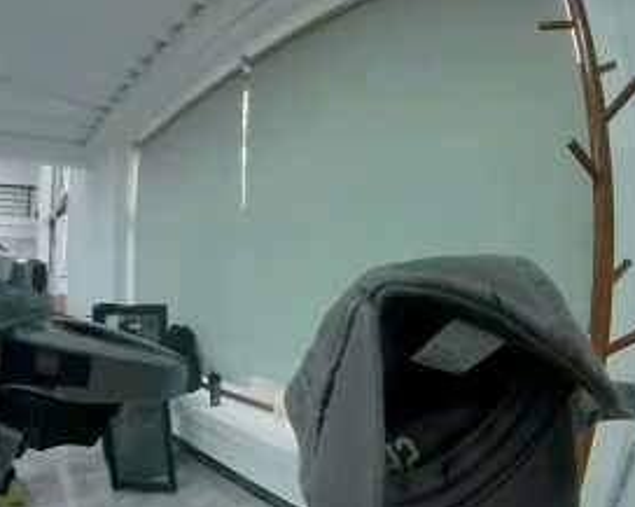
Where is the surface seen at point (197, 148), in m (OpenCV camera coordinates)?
(-0.796, -0.719, 2.339)

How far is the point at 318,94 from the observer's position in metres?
1.687

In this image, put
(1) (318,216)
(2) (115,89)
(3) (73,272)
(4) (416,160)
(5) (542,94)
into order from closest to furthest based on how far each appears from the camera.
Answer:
(5) (542,94) → (4) (416,160) → (1) (318,216) → (2) (115,89) → (3) (73,272)

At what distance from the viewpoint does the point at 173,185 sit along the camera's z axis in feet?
8.258

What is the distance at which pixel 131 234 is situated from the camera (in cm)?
299.1

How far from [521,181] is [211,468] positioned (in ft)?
6.996

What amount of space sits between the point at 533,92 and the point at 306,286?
1206 millimetres

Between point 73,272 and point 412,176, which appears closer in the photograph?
point 412,176

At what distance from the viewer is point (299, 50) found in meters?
1.792

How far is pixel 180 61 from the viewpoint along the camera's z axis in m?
2.276

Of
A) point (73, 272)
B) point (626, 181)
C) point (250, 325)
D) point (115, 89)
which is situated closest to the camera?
point (626, 181)

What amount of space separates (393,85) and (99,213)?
9.482 ft

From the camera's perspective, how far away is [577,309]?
94.5cm

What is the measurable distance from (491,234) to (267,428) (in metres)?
1.397

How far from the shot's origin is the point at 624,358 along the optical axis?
67.5 cm

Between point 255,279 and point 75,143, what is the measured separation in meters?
2.808

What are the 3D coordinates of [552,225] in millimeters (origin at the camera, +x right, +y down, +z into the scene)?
(744, -118, 1018)

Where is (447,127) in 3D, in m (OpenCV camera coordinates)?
(0.470, -0.480, 1.271)

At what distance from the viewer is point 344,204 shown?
155.7 cm

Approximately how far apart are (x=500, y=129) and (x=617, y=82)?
43.1cm

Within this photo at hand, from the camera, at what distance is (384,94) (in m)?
1.456

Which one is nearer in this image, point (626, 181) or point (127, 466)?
point (626, 181)

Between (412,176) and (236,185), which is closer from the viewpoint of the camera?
(412,176)
